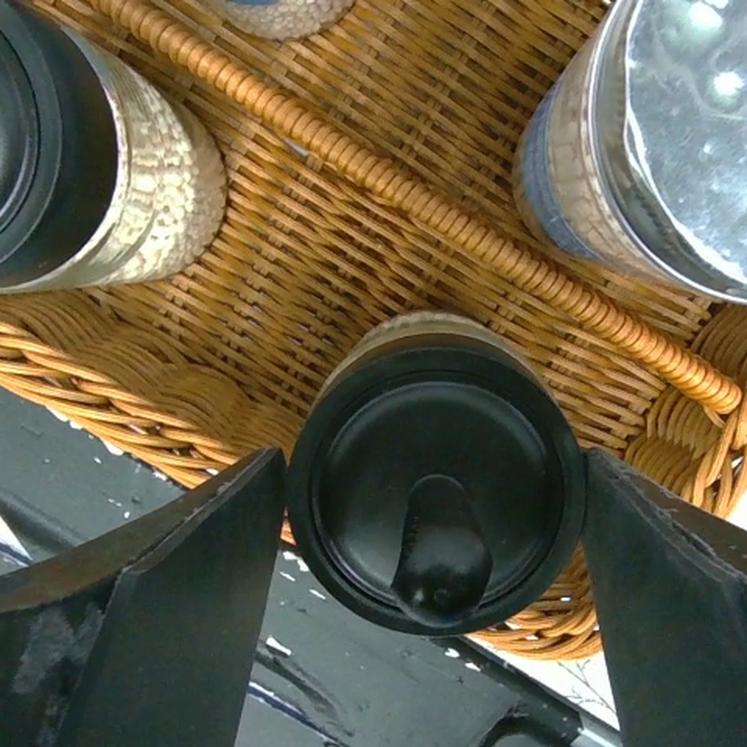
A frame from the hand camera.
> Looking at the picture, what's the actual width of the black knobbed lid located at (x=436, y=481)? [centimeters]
6.0 cm
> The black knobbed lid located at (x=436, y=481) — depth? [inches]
5.0 in
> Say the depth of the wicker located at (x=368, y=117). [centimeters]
22.8 cm
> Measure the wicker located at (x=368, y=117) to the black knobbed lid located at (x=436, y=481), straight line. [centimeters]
15.0 cm
